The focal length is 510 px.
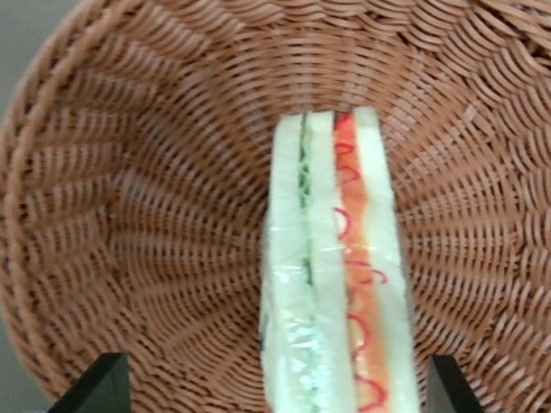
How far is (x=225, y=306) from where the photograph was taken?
27.4 cm

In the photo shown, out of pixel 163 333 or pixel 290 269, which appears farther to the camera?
pixel 163 333

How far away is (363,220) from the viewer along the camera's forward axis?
202 mm

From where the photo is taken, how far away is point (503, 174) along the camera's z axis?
0.250 metres

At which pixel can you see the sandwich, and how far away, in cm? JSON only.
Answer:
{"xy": [334, 286], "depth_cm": 18.7}

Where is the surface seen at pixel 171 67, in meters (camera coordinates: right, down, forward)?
(-0.050, -0.067, 0.249)

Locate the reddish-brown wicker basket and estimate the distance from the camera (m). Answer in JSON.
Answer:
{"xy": [133, 141], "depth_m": 0.267}

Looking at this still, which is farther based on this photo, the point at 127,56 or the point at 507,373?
the point at 507,373

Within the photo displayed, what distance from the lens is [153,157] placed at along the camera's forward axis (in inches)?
10.46

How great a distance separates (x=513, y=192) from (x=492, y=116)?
42 millimetres

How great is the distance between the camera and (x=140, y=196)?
10.59 inches

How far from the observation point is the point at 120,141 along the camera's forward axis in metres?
0.264

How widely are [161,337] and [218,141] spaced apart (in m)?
0.116

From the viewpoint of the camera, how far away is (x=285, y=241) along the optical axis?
0.663 ft

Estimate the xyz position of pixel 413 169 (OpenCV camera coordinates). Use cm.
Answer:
(7.1, -1.9, 25.5)

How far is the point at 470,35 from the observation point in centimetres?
21.5

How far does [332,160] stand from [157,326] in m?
0.142

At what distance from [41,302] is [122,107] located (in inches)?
3.92

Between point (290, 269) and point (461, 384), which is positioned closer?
point (461, 384)
